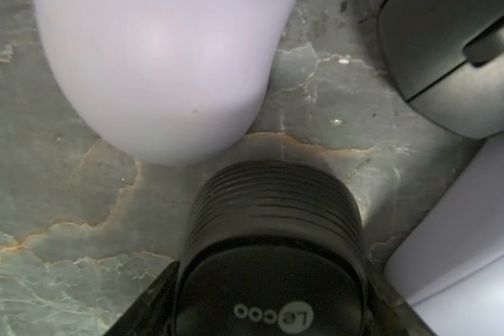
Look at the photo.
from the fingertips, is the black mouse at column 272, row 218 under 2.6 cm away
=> no
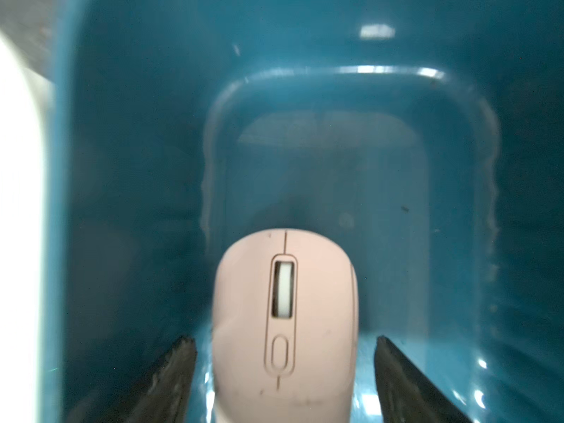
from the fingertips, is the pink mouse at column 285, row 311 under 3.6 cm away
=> yes
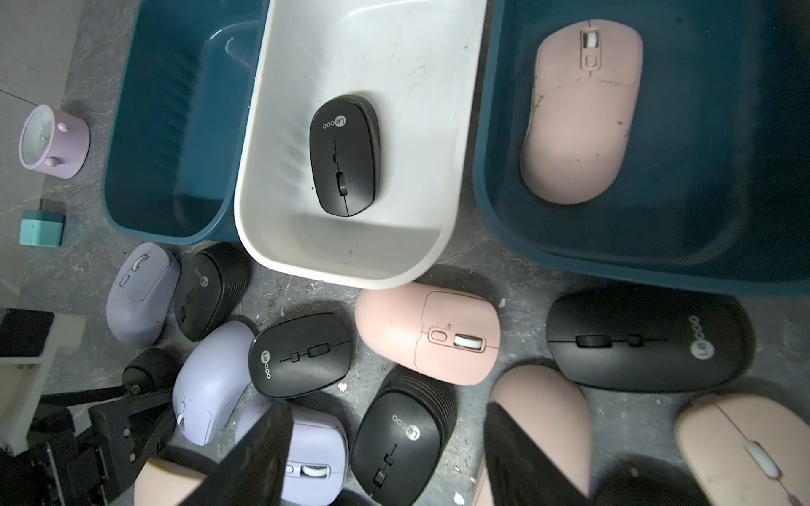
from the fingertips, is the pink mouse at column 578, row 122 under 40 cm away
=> yes
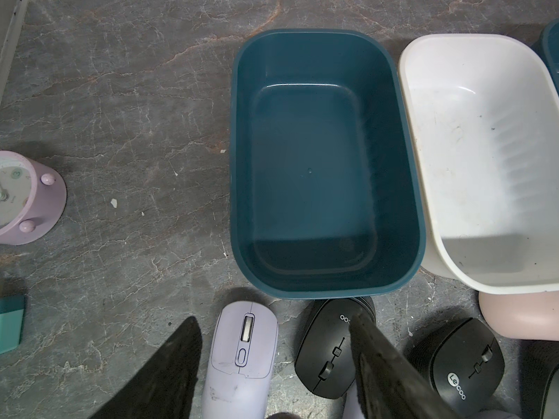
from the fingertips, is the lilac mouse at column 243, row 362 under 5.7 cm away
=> no
